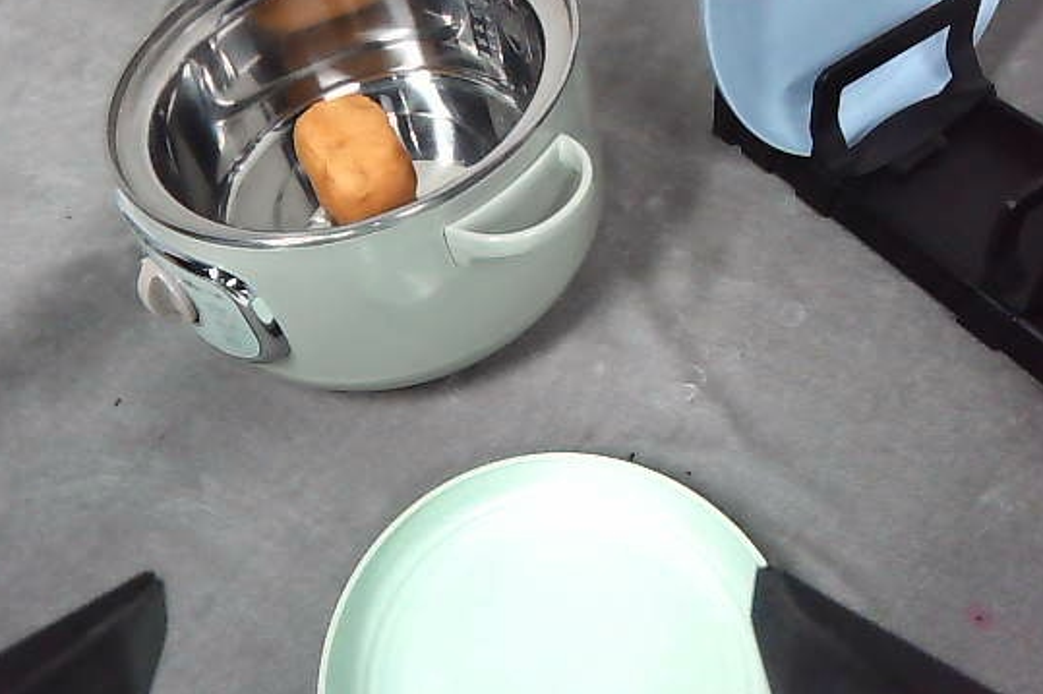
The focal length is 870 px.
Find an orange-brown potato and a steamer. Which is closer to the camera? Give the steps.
Orange-brown potato: pixel (357, 157), depth ≈ 44.4 cm
Steamer: pixel (387, 256), depth ≈ 37.2 cm
Compare the depths: 37.2 < 44.4
Closer to the camera: steamer
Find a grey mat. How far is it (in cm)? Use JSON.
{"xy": [0, 393], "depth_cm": 53.6}
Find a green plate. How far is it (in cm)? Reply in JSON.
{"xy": [560, 662], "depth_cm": 37.7}
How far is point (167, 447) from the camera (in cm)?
48.9
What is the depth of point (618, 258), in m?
0.498
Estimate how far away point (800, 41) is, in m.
0.466
